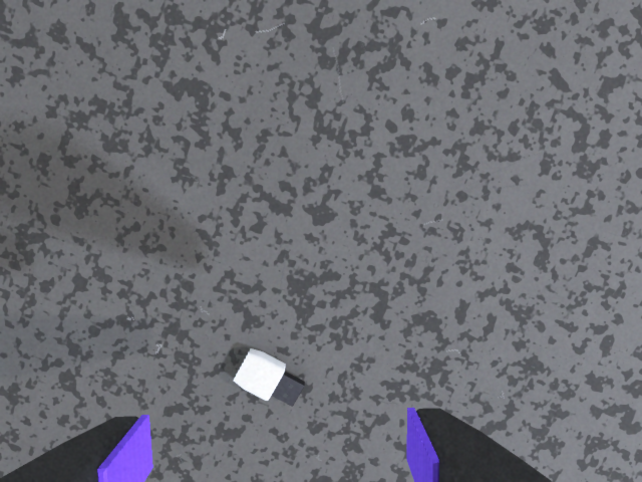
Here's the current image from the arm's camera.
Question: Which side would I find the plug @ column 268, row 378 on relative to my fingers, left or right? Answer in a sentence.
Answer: Compared with the jaws, the plug @ column 268, row 378 is off to the left.

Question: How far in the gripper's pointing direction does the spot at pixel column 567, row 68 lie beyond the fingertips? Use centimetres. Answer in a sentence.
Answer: In the gripper's forward direction, the gap from the tips to the spot at pixel column 567, row 68 measures 9 centimetres.

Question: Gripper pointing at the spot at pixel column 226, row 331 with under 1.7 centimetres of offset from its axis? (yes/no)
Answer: no

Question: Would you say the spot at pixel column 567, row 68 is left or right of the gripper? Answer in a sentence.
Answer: Horizontally, the spot at pixel column 567, row 68 is offset from the gripper to the right.

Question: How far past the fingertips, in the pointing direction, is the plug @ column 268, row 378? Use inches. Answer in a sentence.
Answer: In the gripper's forward direction, the gap from the tips to the plug @ column 268, row 378 measures 3 inches.

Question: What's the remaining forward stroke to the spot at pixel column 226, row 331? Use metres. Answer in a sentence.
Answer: The approach depth from the fingertips to the spot at pixel column 226, row 331 is about 0.09 metres.

